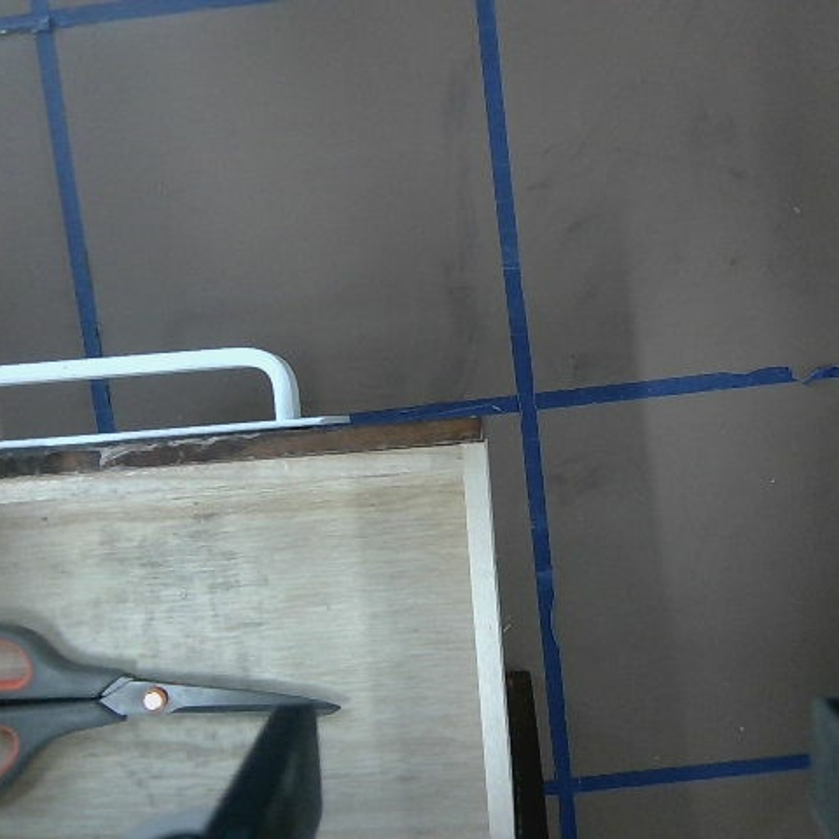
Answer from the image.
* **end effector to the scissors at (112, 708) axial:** 7.3 in.
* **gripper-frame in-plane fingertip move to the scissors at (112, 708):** 7.1 in left; 3.3 in down.
